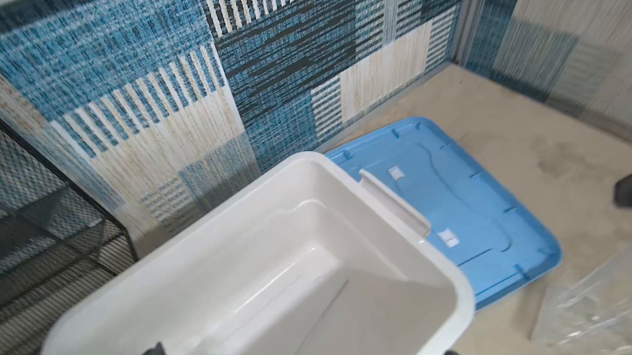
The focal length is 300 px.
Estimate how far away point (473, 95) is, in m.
0.628
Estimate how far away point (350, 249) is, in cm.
39.2
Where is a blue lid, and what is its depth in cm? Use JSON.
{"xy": [444, 200], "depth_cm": 48.6}
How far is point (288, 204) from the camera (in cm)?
37.7
